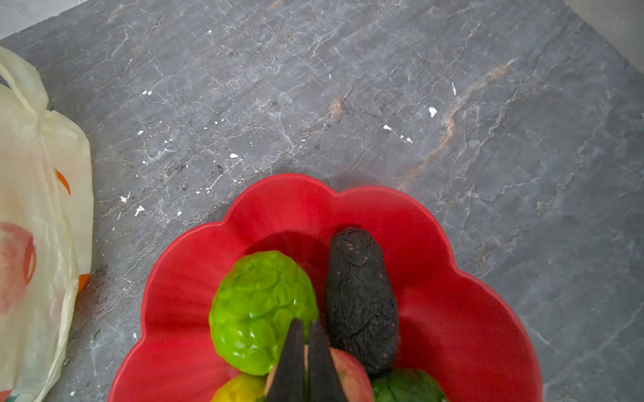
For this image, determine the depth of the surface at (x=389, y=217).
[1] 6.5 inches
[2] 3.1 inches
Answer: 1
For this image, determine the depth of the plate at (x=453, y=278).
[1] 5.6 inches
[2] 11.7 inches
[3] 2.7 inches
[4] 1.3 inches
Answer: 1
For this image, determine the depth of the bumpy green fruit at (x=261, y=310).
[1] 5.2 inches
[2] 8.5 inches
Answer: 1
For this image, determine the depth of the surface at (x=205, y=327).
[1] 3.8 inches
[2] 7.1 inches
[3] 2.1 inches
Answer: 2
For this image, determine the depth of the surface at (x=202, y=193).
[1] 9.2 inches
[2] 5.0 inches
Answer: 1
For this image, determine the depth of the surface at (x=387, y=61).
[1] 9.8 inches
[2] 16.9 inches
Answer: 1
